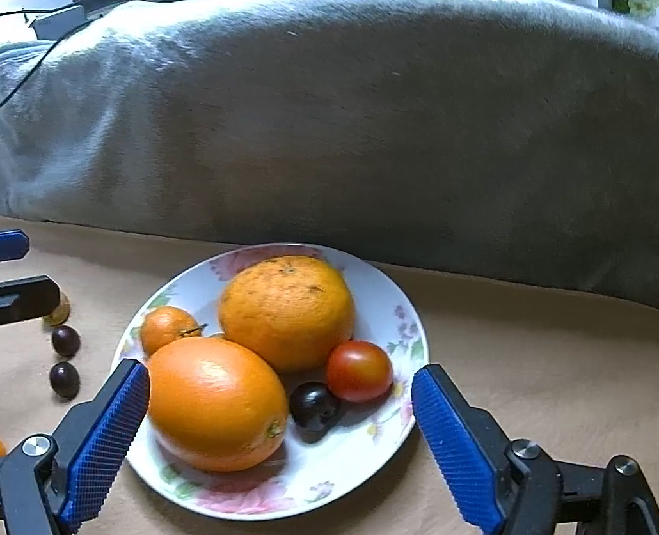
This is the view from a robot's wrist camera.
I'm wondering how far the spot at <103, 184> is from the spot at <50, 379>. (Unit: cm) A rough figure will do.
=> approximately 15cm
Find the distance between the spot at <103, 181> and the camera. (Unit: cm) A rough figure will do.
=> approximately 26cm
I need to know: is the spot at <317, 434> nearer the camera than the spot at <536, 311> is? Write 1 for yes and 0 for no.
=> 1
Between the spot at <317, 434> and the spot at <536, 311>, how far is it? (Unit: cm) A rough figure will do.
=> approximately 16cm
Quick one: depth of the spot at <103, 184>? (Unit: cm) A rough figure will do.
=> approximately 26cm
